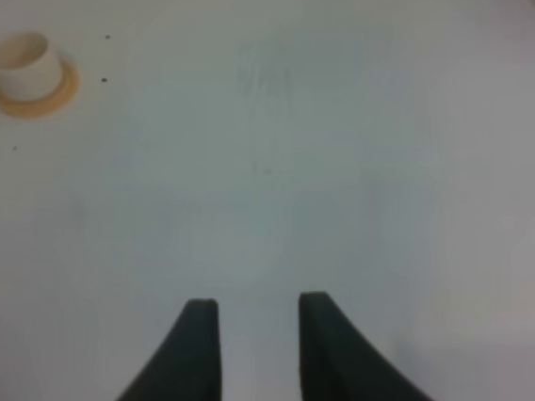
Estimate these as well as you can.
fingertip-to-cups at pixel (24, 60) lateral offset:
Left by 17.4 cm
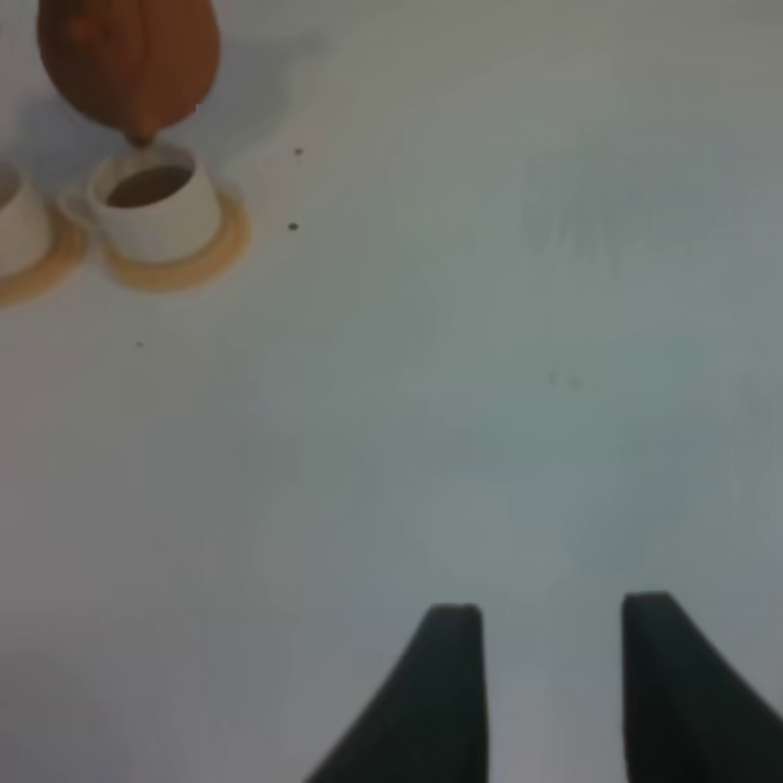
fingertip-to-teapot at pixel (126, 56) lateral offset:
Left by 16.1 cm
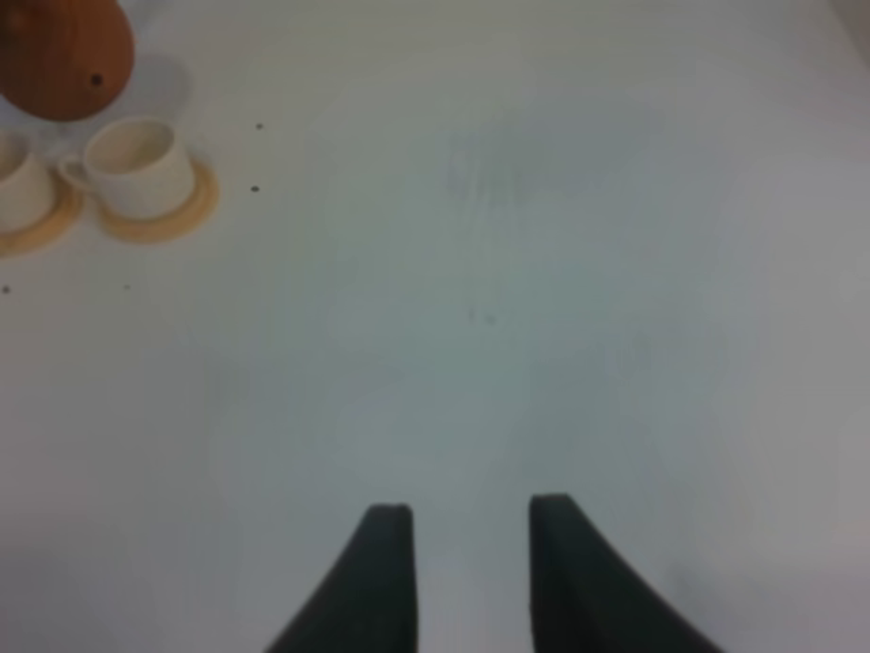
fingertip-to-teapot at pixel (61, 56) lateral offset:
Left by 20.9 cm
